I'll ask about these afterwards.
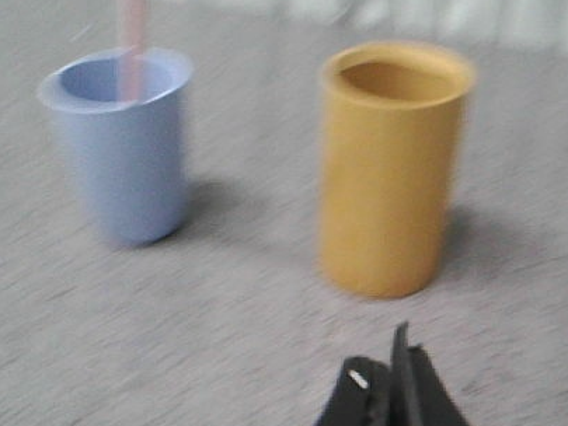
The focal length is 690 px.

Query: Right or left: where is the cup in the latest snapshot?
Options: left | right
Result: right
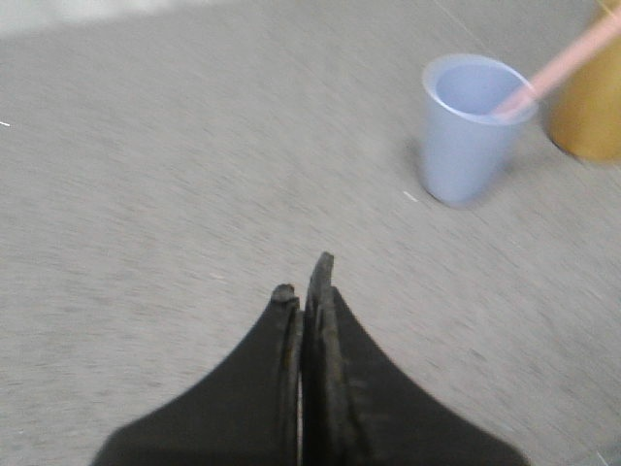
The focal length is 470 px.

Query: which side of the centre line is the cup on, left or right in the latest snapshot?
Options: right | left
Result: right
